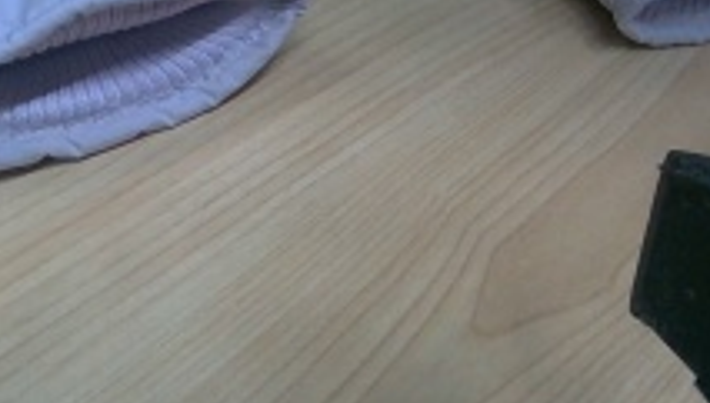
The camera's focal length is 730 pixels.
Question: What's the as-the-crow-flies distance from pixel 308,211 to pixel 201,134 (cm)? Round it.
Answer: Approximately 4 centimetres

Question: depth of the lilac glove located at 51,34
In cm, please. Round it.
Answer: Approximately 16 centimetres

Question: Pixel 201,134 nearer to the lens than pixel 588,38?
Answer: Yep

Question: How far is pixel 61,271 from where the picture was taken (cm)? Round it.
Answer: Approximately 15 centimetres

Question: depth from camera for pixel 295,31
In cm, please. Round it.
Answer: Approximately 22 centimetres

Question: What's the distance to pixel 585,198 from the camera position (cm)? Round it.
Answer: Approximately 19 centimetres

